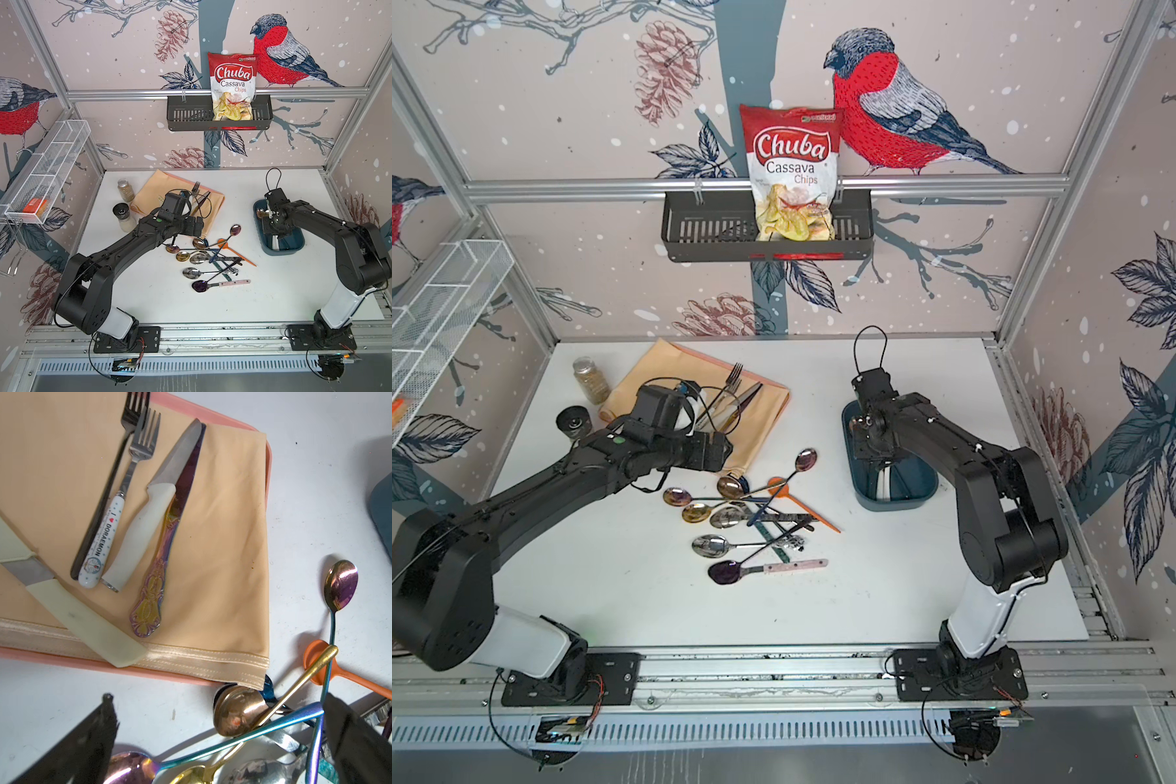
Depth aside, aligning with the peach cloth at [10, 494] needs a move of 0.183 m to the left and 0.067 m up.
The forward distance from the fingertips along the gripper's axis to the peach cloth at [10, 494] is 0.141 m.
